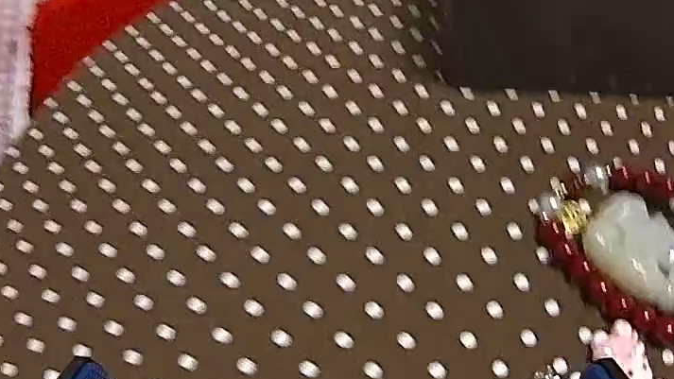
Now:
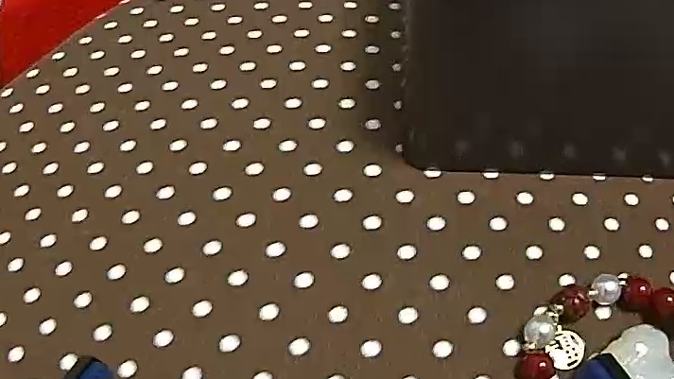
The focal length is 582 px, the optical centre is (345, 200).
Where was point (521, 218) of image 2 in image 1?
[535, 120]
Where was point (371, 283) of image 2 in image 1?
[425, 163]
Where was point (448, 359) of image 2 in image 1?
[487, 213]
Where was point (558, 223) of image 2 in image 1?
[564, 124]
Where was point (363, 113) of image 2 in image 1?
[409, 57]
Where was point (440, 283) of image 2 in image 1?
[477, 163]
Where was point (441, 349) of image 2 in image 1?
[482, 206]
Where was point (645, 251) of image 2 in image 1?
[633, 147]
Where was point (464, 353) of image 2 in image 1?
[499, 208]
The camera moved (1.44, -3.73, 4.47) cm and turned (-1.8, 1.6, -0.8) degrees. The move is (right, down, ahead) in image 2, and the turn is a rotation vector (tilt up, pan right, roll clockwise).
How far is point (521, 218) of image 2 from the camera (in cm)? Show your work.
Match in image 1: (535, 120)
Lens distortion: too large to triangulate
Depth ≈ 14.9 cm
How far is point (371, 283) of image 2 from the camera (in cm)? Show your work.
Match in image 1: (425, 163)
Lens distortion: small
With the camera's turn undone = (425, 163) rotated by (1.8, -1.6, 0.8) degrees = (409, 146)
Parallax in y = 146 - 283 = -137 px
Pixels from centre = 146 - 200 = -54 px
Depth = (focal length · move down - pixels from centre · move ahead) / parallax = (582 · (-3.73) - (-54) · 4.47) / (-137) = (-2170.86 - (-241.38)) / (-137) = -1929.48 / (-137) = 14.1 cm
